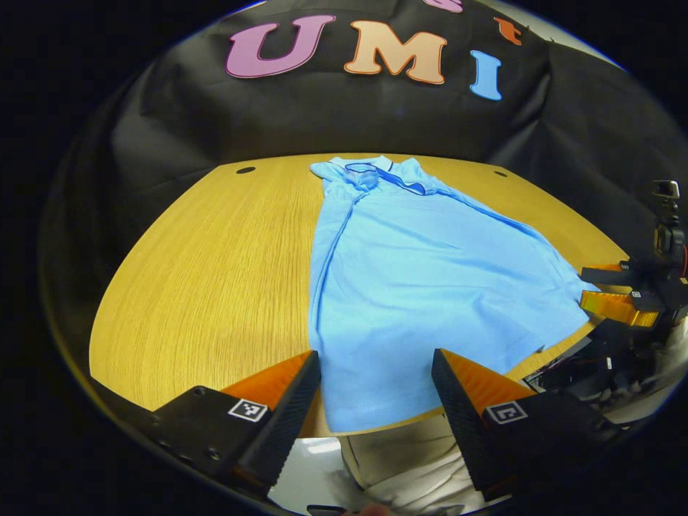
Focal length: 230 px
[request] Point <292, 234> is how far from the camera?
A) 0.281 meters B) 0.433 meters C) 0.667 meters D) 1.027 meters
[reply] A
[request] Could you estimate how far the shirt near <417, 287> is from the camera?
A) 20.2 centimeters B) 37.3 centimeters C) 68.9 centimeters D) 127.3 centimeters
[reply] A
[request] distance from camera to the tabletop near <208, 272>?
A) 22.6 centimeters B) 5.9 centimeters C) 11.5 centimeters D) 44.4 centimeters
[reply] A
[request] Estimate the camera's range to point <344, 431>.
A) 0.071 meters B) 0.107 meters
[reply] B
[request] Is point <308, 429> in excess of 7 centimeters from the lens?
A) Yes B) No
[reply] A
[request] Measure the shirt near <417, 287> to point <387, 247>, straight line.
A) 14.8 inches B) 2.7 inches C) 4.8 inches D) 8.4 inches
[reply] B
